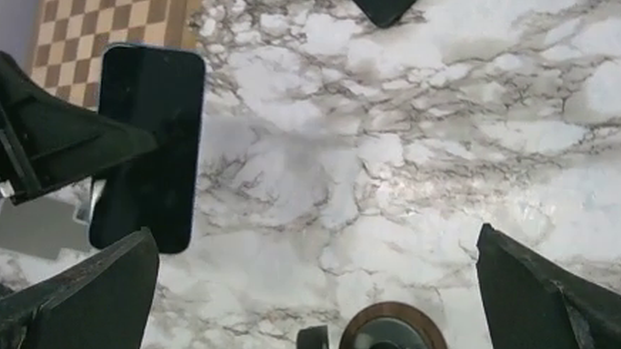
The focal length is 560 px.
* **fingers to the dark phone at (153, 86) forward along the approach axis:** 0.222 metres
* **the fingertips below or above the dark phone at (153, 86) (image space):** below
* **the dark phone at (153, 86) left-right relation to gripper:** left
